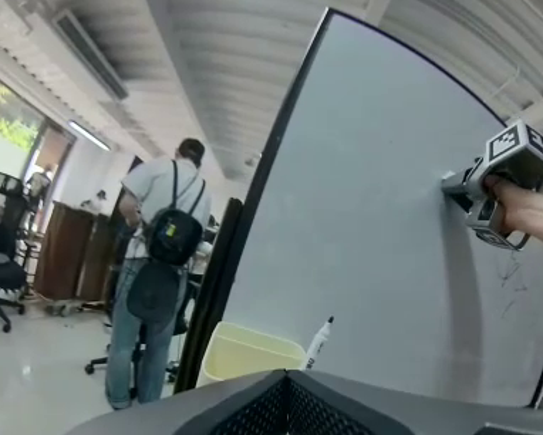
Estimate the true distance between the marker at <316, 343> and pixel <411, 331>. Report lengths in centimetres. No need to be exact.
22 cm
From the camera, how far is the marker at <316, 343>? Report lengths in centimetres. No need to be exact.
21 cm
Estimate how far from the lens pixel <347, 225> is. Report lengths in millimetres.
324 mm
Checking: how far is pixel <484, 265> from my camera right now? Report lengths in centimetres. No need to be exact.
34 cm
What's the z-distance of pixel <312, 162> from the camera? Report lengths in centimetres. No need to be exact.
34 cm
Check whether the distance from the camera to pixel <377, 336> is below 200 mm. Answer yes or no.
No
